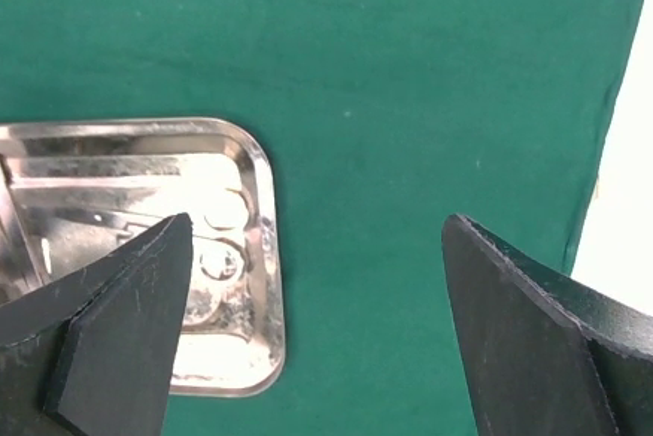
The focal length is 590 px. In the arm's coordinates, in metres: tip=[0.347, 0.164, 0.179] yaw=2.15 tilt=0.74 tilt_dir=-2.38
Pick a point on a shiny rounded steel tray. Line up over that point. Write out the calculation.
Shiny rounded steel tray: at (17, 205)
Spot straight below the gripper: (373, 145)
Error right in the image ≈ -0.212 m
Error up in the image ≈ -0.039 m
Image right, in the arm's axes = (cos(yaw), sin(yaw)) = (cos(2.15), sin(2.15)) = (-0.547, 0.837)
Image up, in the arm's axes = (-sin(yaw), cos(yaw)) = (-0.837, -0.547)
Move = error right · image right + error up · image up = -0.212 · (-0.547, 0.837) + (-0.039) · (-0.837, -0.547) = (0.149, -0.156) m
Target = tip + move = (0.347, 0.164) + (0.149, -0.156) = (0.496, 0.008) m
Length of the move = √(0.149² + (-0.156)²) = 0.216 m
Lined up before moving (within 0.02 m)? 0.216 ≥ 0.02, so no
